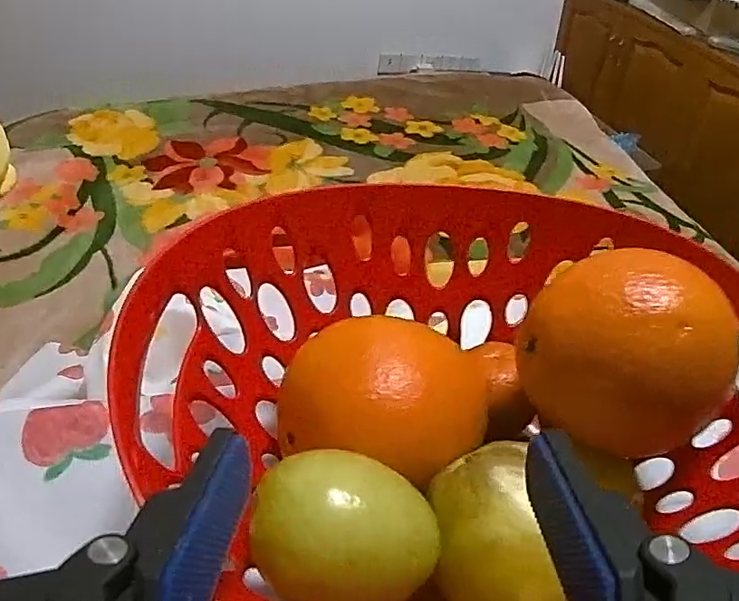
How far does the camera sit from pixel (690,47)? Give it in m. Roughly is fine. -> Around 1.4 m.
Which of these two is further from the camera: pixel (686,266), pixel (242,50)? -> Pixel (242,50).
From the camera's point of view, is pixel (713,56) or pixel (15,513) farther away? -> Pixel (713,56).
Depth to pixel (714,82), please. Give it in m. Roughly is fine. -> Around 1.3 m.
